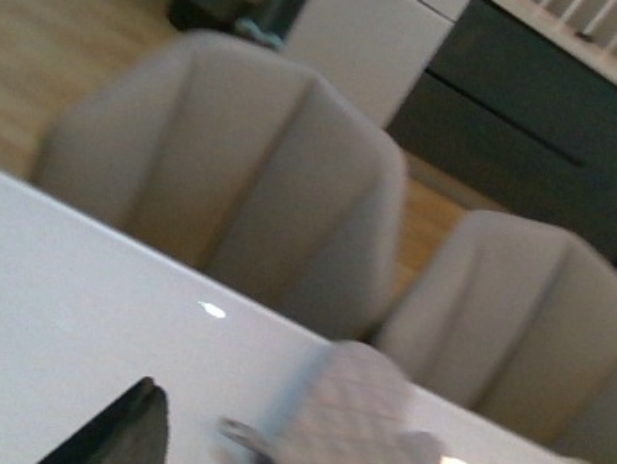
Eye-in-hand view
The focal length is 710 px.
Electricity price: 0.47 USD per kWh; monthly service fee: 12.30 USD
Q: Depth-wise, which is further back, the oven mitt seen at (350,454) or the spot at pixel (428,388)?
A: The spot at pixel (428,388)
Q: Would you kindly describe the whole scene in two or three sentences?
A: The view is tilted and blurry, showing a glossy white table with a quilted, mitt-shaped item on it and a dark gripper finger at the lower left. Two beige padded chairs stand along the far side of the table. Behind them are a light brown floor and a cabinet with dark and light fronts.
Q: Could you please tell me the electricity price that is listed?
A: 0.47 USD per kWh
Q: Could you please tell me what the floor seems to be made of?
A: Wood or wood-look laminate
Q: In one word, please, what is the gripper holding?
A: Nothing
